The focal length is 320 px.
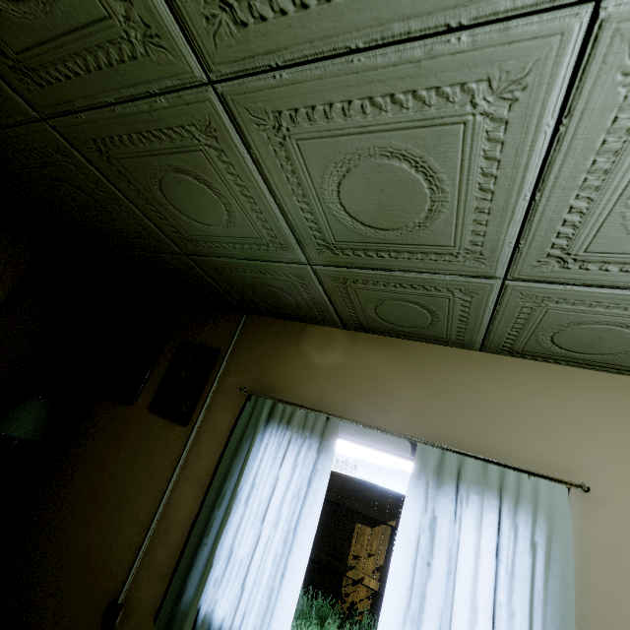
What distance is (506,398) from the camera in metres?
2.03

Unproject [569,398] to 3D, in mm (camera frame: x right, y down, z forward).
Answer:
(1554, 508, 1924)

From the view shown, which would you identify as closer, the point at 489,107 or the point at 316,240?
the point at 489,107

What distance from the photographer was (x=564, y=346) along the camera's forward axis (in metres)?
1.81

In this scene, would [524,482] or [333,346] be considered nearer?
[524,482]

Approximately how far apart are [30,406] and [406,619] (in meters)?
3.21

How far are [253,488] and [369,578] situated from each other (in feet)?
16.5

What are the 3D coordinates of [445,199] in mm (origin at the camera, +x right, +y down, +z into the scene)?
(478, -424, 1155)

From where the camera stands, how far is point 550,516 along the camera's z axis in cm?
166

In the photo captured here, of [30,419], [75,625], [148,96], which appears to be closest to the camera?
[148,96]

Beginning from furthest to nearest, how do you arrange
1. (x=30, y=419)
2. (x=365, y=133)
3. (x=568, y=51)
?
1. (x=30, y=419)
2. (x=365, y=133)
3. (x=568, y=51)

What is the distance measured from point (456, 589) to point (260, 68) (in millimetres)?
2463

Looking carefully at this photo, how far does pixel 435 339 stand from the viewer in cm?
224

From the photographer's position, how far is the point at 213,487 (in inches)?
90.4

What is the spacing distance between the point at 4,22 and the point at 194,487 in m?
2.66

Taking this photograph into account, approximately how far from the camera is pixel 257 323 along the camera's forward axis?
9.64 ft

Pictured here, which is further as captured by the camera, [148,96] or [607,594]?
[607,594]

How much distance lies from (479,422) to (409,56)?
1982 mm

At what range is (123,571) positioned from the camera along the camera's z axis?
2.27m

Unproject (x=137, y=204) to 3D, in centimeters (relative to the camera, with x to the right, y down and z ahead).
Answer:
(-104, -65, 185)

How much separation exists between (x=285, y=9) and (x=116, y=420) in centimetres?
327

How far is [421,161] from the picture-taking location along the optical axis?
1.05m

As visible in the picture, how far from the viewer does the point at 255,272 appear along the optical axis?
217 cm
